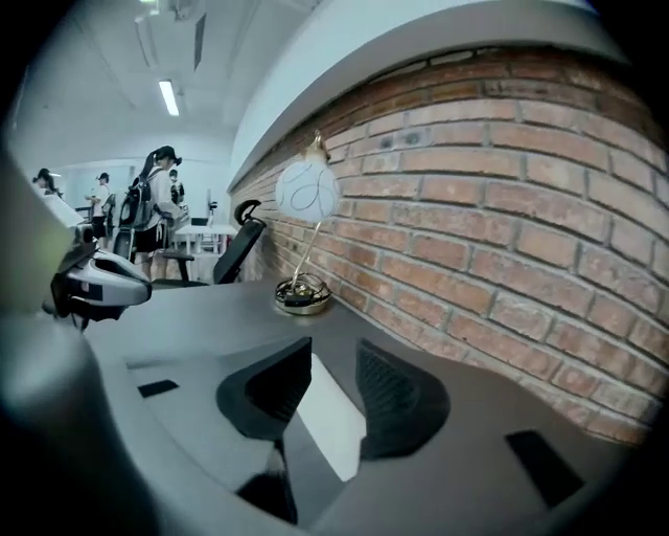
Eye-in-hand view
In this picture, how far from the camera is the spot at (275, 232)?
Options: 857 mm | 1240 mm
857 mm
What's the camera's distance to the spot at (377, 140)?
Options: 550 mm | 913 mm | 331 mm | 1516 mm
331 mm
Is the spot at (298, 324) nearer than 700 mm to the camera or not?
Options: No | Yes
Yes
